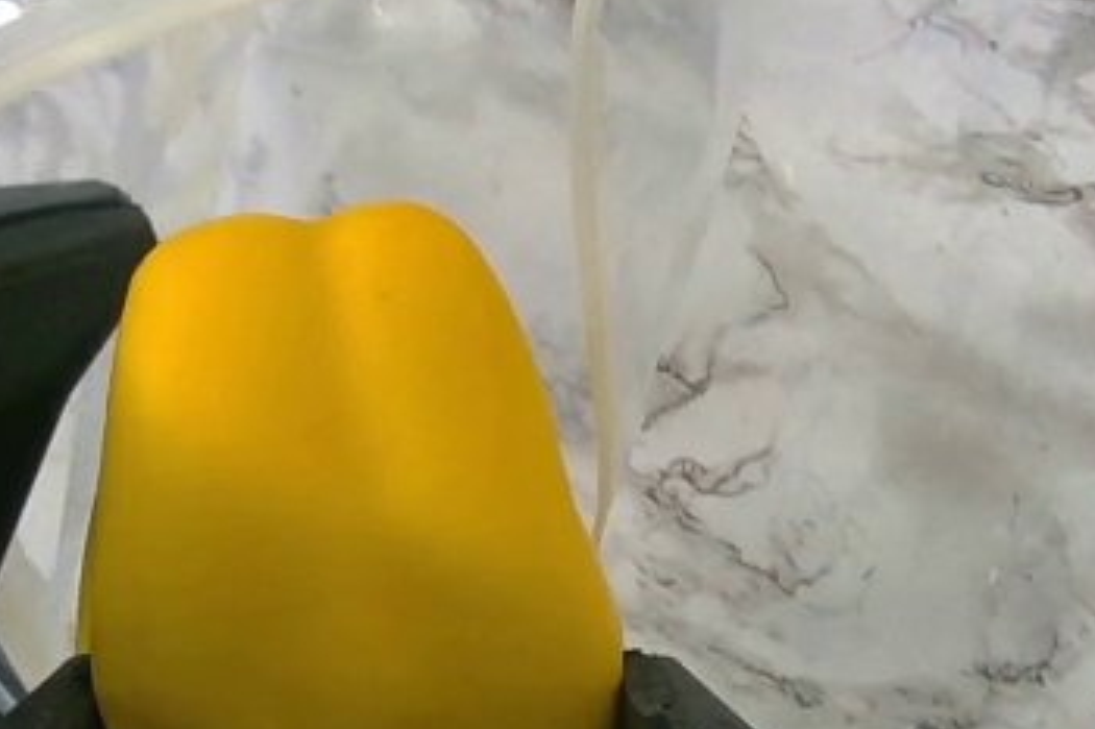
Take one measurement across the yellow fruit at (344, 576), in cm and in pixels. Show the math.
Actual span ≈ 5.4 cm
Opposite edges: (82, 626), (583, 531)
Span in pixels = √((583 - 82)² + (626 - 531)²) = 510 px
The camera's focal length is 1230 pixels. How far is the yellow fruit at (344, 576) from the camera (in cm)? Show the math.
Depth = focal length × actual span / span in pixels = 1230 × 5.4 / 510 = 13.0 cm
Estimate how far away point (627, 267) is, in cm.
32.2
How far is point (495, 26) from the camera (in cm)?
34.5
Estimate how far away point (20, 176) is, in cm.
48.9
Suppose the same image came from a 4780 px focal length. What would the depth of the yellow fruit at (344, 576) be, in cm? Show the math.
Depth = focal length × actual span / span in pixels = 4780 × 5.4 / 510 = 50.6 cm
